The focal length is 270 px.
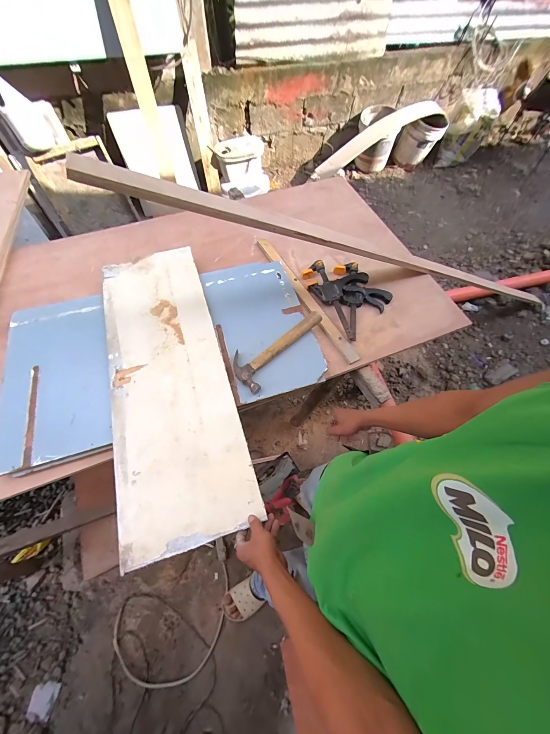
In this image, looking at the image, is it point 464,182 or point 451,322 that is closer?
point 451,322

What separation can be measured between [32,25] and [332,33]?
173.0 centimetres

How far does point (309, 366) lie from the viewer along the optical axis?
2.471ft

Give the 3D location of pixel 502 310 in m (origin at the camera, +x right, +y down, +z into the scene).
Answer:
(1.354, -0.336, 1.595)

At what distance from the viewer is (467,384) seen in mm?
1446

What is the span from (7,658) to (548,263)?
326.1cm

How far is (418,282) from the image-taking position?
3.109ft

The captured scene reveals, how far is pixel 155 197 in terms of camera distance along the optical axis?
0.495 m

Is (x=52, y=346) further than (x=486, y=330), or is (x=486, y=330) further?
(x=486, y=330)

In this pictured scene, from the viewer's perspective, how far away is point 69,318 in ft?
2.661

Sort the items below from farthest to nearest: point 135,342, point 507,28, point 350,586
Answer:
1. point 507,28
2. point 135,342
3. point 350,586

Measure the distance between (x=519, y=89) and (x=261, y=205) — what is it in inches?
79.09

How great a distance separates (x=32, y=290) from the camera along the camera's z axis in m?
0.908

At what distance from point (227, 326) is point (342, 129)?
7.244ft

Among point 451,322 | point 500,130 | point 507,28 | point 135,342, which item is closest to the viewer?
point 135,342

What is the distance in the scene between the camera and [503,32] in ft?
4.848

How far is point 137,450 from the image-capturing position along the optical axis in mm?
627

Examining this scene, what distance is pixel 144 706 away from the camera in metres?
0.888

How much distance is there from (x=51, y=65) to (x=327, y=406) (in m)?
2.197

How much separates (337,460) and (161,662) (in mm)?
1076

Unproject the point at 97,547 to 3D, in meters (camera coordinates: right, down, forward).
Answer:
(-0.687, 0.698, 1.035)

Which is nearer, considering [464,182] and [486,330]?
[486,330]

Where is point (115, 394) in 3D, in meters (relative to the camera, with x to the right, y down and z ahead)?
(-0.415, 0.070, 0.696)
